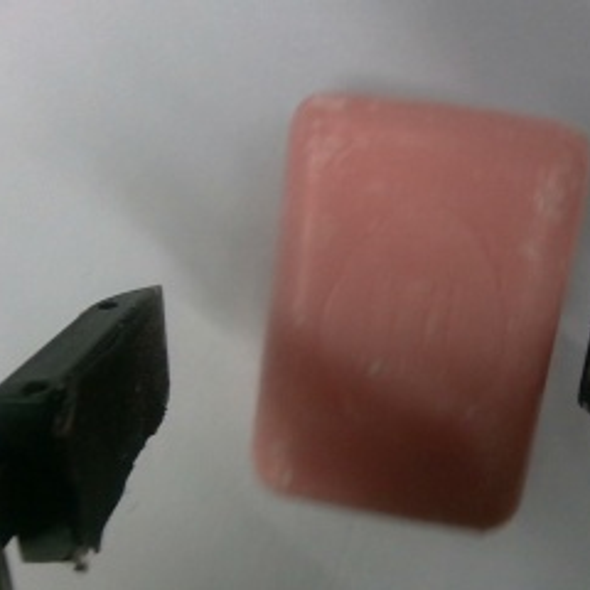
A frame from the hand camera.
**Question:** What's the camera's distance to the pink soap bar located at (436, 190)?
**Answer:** about 0.090 meters

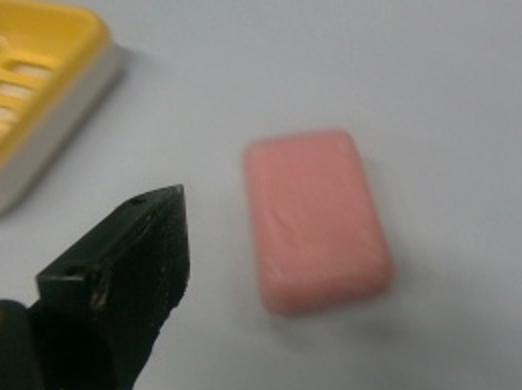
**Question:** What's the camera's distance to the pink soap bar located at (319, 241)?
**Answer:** about 0.168 meters

